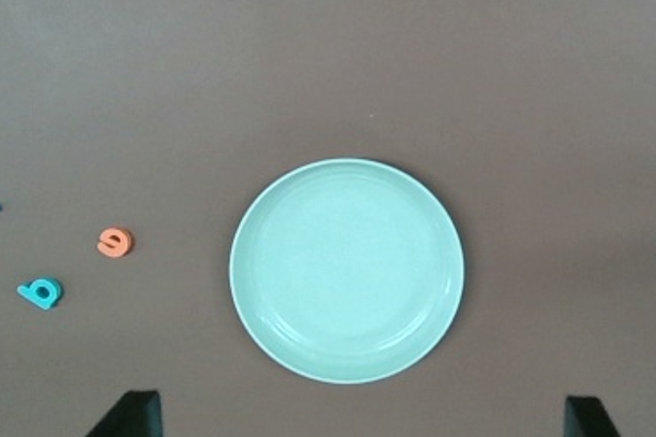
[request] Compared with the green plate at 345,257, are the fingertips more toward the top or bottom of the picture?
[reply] Bottom.
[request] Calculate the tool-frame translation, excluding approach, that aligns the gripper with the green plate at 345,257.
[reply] 4.5 cm left; 7.4 cm down.
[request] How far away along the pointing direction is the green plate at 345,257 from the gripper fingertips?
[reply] About 42.9 cm.
